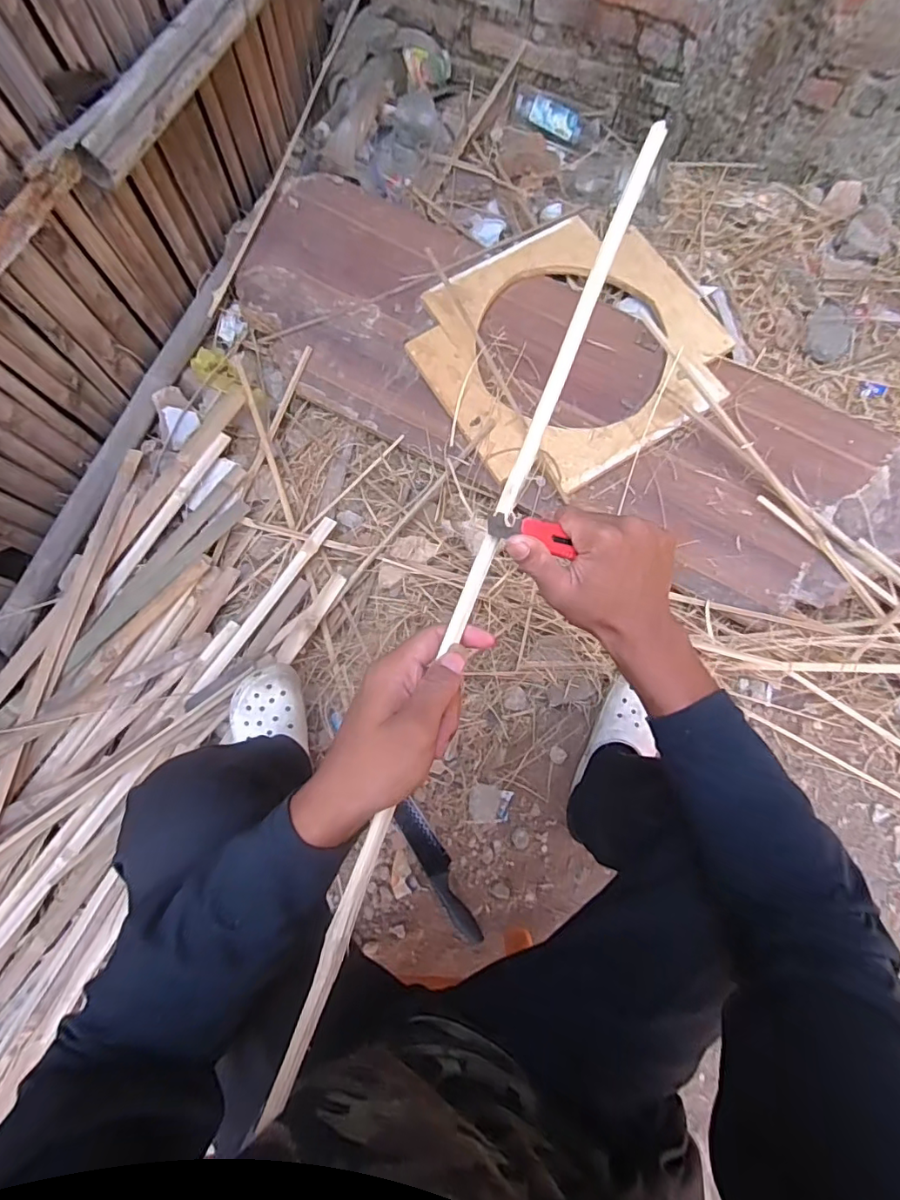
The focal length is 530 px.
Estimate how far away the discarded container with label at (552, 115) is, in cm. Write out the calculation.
Opposite edges: (515, 96), (596, 143)
Real size: about 18.7 cm
Size in pixels = sqrt((596 - 515)^2 + (143 - 96)^2) = 94 px
Depth = focal length * real size / size in pixels = 530 * 18.7 / 94 = 105.4 cm
